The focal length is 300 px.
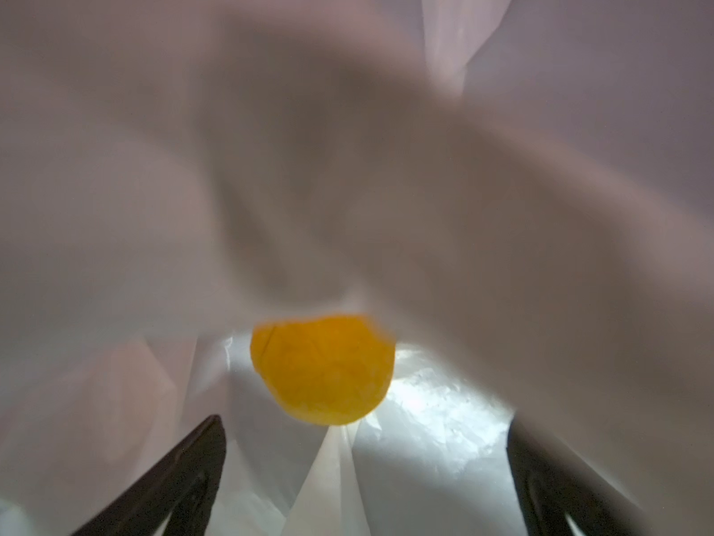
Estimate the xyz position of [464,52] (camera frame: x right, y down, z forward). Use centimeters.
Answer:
(4.1, -7.6, 11.0)

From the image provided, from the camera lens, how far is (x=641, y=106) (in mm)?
97

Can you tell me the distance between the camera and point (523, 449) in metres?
0.086

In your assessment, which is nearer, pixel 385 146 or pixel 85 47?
pixel 385 146

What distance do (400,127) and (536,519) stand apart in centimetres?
12.7

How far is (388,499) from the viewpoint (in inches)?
5.58

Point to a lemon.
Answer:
(322, 369)

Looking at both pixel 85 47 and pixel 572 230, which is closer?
pixel 572 230

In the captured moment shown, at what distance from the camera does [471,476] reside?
0.129 meters

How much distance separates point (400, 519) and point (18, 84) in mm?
317

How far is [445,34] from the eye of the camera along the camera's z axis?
0.366 feet

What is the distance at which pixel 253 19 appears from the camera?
0.134m

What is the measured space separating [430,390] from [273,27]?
16.3 cm

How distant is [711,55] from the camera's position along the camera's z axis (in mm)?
90

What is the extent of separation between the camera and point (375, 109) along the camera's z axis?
0.403 feet

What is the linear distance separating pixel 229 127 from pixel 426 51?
0.309ft

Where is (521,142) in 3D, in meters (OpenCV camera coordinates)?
(0.061, -0.044, 0.109)
